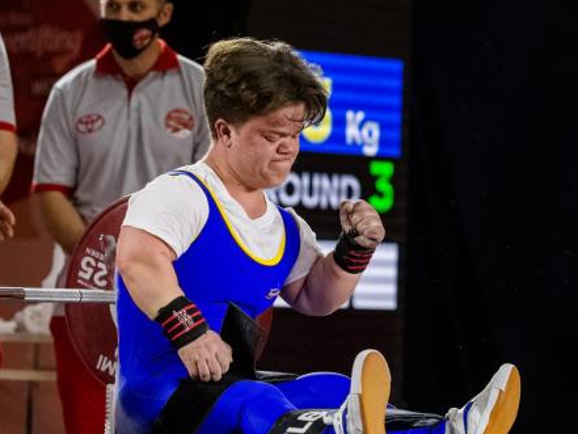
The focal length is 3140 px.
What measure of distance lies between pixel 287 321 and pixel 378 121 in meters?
0.89

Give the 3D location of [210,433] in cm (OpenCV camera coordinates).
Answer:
(-15, 41, 602)

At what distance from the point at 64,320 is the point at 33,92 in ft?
2.96

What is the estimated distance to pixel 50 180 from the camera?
9.80 metres

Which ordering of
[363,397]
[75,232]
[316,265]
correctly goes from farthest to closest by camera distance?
[75,232] → [316,265] → [363,397]

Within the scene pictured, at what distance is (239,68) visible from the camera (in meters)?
6.35

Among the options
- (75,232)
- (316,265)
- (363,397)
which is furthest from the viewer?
(75,232)

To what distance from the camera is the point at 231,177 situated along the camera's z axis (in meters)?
6.46

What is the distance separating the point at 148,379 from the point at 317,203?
16.6 ft

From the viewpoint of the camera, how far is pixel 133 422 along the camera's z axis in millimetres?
6265

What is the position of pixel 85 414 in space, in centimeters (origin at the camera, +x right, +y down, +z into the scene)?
(-60, 58, 927)

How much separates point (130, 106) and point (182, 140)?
204 millimetres

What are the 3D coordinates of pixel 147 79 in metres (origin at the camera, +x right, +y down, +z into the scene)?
(-0.45, -0.44, 9.97)

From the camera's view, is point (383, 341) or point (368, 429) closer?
point (368, 429)

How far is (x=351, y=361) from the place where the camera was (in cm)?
1123

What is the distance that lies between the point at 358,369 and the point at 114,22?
459cm

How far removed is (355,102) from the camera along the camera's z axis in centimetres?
1133

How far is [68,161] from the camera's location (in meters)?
9.84

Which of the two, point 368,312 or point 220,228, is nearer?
point 220,228

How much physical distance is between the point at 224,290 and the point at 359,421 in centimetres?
68

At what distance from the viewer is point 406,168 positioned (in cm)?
1158

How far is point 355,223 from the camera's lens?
21.3ft
